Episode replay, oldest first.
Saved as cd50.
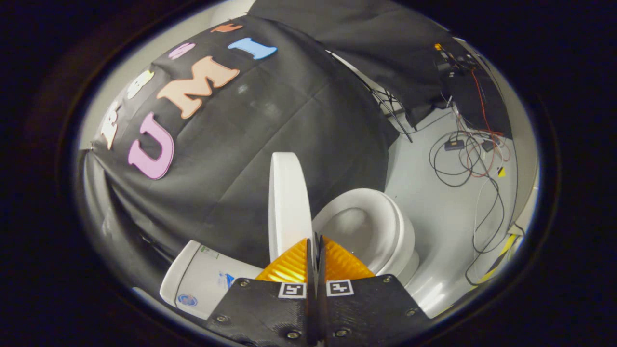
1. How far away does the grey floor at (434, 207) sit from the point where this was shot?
55.4 centimeters
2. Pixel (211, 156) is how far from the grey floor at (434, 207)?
103.5 centimeters
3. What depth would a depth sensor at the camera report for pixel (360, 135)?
78.2 centimeters
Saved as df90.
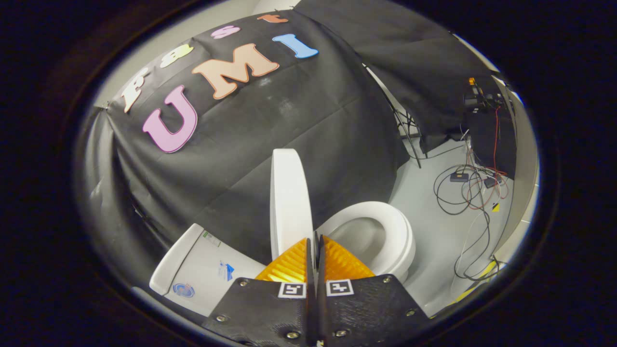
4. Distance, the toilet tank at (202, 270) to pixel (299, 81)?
91.3 centimeters
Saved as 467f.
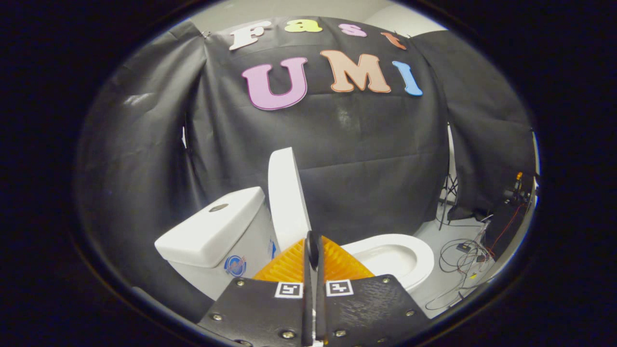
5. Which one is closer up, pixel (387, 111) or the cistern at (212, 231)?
the cistern at (212, 231)
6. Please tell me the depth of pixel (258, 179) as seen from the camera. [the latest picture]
69.5 centimeters
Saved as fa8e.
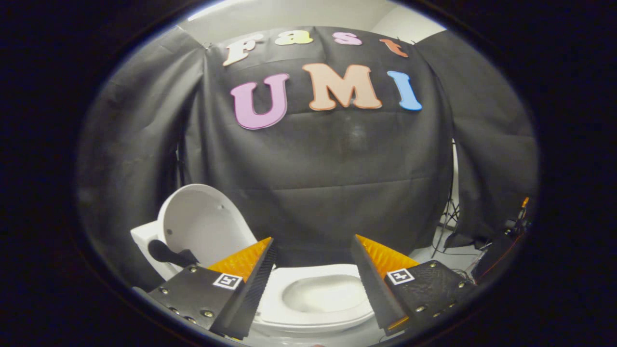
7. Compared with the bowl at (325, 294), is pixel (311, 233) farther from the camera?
yep
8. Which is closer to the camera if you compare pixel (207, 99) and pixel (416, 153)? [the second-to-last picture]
pixel (207, 99)
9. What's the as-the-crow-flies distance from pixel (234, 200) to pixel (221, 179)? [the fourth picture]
14.3 centimeters
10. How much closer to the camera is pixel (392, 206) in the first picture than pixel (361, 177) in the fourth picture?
40.6 centimeters
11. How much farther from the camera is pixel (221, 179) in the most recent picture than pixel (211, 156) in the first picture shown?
11.4 centimeters
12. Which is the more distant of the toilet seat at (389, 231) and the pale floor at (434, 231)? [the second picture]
the pale floor
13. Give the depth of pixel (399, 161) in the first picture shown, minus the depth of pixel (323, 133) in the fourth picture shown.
24.4 centimeters
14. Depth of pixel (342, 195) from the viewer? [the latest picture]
69.8 centimeters
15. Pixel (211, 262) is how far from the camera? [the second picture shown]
28.2 centimeters
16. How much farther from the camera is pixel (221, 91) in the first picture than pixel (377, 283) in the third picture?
48.2 centimeters
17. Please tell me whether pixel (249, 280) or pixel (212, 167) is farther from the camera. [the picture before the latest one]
pixel (212, 167)
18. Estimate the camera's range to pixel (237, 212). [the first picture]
65.4 centimeters
